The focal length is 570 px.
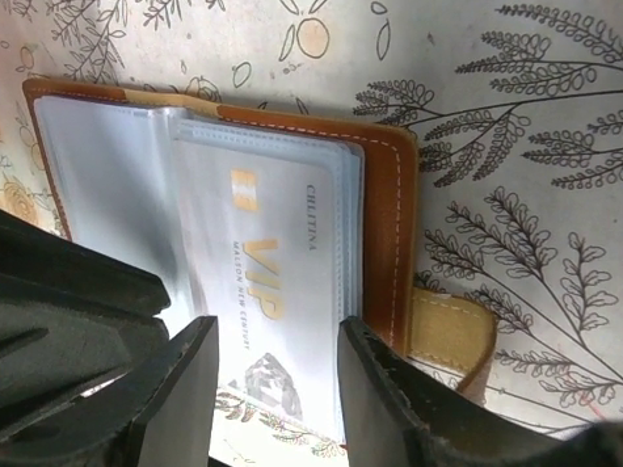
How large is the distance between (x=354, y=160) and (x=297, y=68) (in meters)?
0.031

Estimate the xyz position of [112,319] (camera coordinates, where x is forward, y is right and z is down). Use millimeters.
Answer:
(157, -57, 24)

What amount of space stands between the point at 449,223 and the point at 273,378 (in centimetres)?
7.8

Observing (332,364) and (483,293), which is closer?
(483,293)

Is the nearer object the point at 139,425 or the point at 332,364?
the point at 139,425

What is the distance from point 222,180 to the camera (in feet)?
0.509

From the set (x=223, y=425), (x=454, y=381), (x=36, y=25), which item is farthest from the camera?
(x=223, y=425)

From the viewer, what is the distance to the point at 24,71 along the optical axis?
0.709 feet

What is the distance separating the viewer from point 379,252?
0.466ft

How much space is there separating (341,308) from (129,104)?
9.4 centimetres

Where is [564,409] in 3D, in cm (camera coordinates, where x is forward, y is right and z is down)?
(13.6, 6.0, 4.2)

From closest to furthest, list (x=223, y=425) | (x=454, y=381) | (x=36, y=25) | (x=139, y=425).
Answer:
(x=139, y=425) → (x=454, y=381) → (x=36, y=25) → (x=223, y=425)

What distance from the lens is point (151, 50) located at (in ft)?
0.559

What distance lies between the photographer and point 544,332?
0.131 meters

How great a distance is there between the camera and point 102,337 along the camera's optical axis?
15.8cm

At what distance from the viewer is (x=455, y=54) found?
119 millimetres

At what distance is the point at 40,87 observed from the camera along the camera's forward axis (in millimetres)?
206

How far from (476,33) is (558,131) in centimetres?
2.5

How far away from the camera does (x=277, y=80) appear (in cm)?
14.8

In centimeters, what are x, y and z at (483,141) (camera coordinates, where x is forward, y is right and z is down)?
(12.3, 3.6, -1.9)

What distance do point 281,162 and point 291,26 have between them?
3.2 centimetres

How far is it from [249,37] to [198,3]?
0.063 ft

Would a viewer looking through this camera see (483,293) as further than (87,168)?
No
